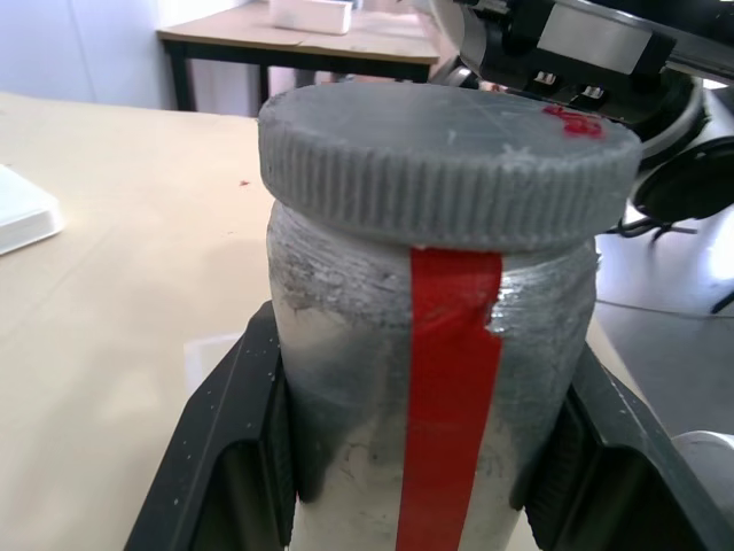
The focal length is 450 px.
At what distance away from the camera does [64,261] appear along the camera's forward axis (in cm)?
34.1

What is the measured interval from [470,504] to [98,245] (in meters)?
0.383

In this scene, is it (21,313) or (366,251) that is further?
(21,313)

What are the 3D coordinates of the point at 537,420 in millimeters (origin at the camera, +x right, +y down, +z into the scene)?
(23, 19, 61)

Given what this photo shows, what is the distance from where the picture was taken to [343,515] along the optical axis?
0.223ft

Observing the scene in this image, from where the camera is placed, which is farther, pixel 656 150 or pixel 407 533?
pixel 656 150

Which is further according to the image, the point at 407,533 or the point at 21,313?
the point at 21,313

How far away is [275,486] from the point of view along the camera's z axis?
6.3 cm

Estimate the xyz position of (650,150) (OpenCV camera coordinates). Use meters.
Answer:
(0.149, -0.067, 0.235)

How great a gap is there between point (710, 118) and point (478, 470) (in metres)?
0.261

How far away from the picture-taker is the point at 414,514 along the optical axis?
0.210 feet

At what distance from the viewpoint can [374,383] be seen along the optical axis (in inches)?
2.22

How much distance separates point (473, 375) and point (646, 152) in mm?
238

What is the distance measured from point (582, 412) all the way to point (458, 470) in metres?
0.019

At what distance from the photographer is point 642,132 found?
9.01 inches

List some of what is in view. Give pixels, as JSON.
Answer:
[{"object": "jar", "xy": [436, 390]}, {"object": "grey ribbed lid", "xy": [447, 148]}]

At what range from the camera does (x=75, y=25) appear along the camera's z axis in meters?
0.819

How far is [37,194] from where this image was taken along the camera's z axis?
37.0 centimetres
